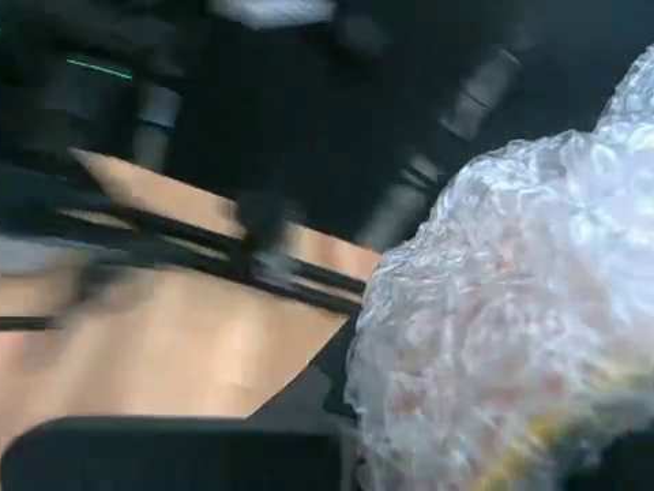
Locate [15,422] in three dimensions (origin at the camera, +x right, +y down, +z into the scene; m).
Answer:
(-0.318, 0.181, 0.465)

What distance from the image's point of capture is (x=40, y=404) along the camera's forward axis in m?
0.485

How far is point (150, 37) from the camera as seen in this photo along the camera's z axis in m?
0.308

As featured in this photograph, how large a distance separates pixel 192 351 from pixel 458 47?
0.899m

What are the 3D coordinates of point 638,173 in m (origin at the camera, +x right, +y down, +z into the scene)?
(0.048, -0.011, 0.065)

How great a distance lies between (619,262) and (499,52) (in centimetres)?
116.1

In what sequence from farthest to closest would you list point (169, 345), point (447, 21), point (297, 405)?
point (447, 21)
point (169, 345)
point (297, 405)

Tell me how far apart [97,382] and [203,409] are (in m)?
0.126

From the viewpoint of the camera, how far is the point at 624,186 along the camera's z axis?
6.5cm

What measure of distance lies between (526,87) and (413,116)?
11.66 inches

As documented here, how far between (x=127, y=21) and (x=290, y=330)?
1.657ft

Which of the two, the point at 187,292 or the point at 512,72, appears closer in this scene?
the point at 187,292

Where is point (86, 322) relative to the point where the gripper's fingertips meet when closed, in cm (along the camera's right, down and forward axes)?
(-31.8, 7.8, 46.2)

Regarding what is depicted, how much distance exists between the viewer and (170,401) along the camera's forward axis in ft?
1.798

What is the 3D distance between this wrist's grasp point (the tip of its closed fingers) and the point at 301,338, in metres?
0.612

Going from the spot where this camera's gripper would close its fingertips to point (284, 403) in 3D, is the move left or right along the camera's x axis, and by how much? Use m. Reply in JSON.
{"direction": "left", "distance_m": 0.022}

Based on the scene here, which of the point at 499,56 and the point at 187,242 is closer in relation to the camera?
the point at 187,242

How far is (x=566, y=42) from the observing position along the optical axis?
1.032 metres

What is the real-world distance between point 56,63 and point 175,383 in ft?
1.330

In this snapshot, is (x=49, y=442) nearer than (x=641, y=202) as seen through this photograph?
Yes

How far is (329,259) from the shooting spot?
2.804ft

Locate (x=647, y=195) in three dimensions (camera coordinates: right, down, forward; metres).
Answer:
(0.048, -0.007, 0.063)

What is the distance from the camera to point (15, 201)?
9.26 inches

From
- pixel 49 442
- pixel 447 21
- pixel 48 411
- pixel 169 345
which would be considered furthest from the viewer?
pixel 447 21

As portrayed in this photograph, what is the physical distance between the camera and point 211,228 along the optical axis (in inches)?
28.01

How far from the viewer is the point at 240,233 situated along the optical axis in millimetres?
678

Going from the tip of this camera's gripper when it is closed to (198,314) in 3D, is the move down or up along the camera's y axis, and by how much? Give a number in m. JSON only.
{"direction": "down", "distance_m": 0.081}
